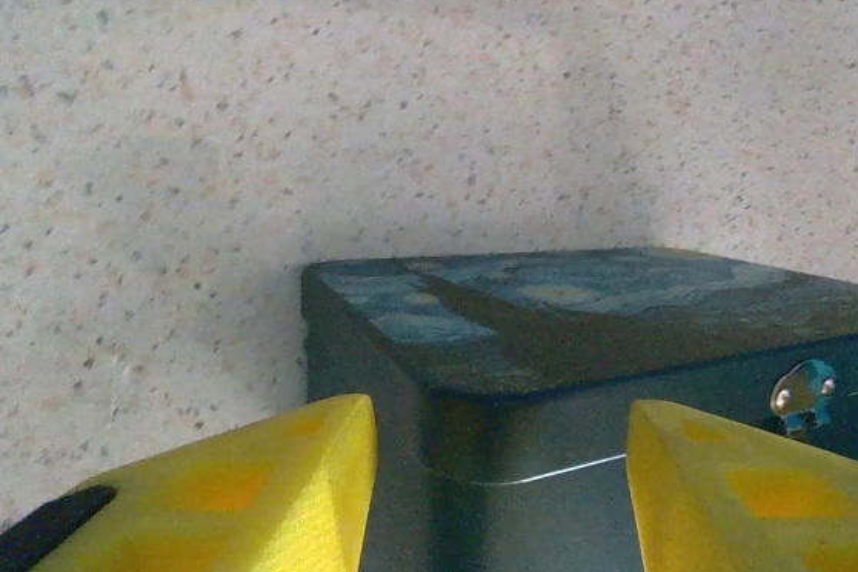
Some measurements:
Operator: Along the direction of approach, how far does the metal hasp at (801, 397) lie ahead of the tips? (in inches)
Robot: 1.4 in.
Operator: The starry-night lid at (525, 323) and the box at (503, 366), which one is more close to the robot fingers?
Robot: The box.
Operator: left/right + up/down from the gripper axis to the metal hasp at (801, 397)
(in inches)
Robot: Right: 2.7 in, down: 1.0 in.
